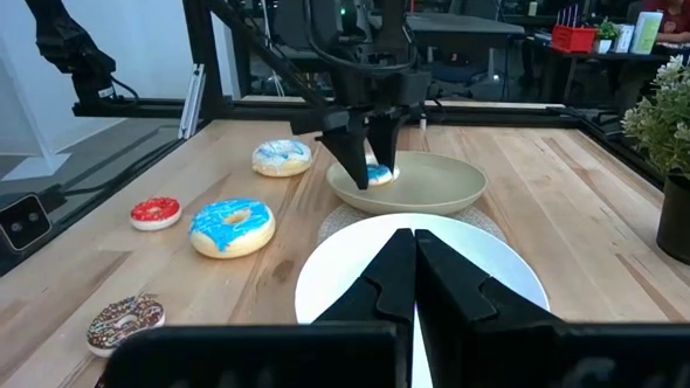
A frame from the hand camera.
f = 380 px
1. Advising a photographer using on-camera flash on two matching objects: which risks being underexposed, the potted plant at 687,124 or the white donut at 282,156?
the white donut
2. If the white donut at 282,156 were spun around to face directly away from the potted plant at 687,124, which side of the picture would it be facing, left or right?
left
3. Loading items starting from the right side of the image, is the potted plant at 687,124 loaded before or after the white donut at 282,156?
before
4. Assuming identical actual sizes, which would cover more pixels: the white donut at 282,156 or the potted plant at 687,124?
the potted plant
